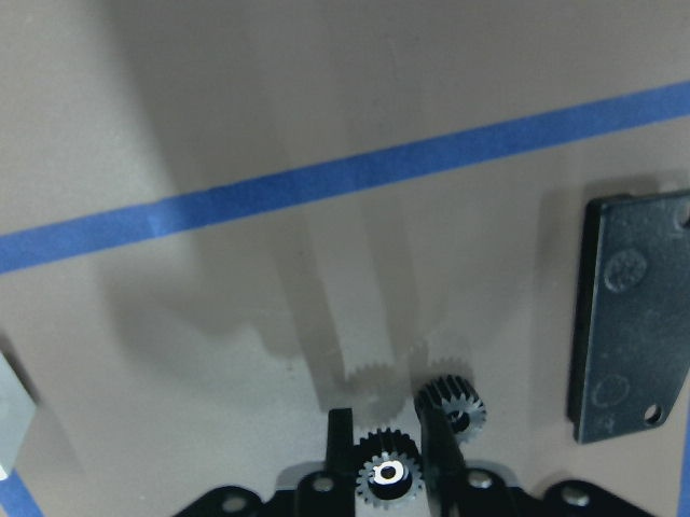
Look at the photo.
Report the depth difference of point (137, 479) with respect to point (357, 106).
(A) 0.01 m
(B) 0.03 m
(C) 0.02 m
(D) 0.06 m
B
